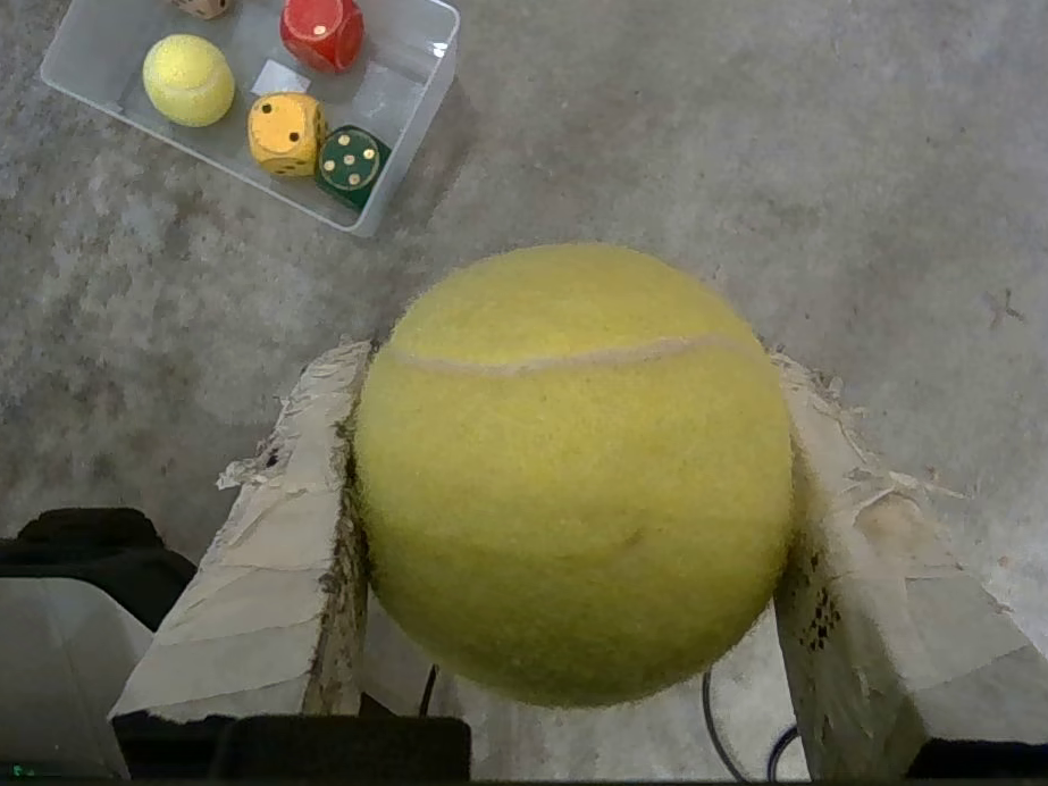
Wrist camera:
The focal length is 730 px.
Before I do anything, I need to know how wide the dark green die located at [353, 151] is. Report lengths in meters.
It's about 0.046 m across.
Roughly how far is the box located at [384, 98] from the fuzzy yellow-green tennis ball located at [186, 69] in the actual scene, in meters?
0.148 m or so.
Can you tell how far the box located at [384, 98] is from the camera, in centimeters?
The box located at [384, 98] sits about 59.0 cm away.
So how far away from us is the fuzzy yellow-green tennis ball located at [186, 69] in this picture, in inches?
It's roughly 21.2 in from the lens.
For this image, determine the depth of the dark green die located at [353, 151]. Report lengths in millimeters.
542 mm, roughly.
